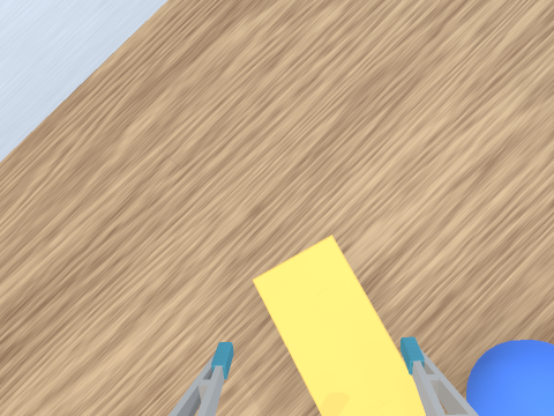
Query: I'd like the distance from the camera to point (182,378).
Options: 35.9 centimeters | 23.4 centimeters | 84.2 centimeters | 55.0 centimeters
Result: 23.4 centimeters
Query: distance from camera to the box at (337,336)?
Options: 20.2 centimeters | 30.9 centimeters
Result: 20.2 centimeters
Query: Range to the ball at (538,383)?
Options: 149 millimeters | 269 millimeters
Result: 149 millimeters
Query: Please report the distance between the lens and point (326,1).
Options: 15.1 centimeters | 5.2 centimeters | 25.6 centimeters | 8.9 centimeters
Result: 25.6 centimeters
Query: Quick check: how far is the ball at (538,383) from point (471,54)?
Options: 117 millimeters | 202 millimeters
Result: 202 millimeters
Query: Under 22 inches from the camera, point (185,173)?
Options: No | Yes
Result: Yes
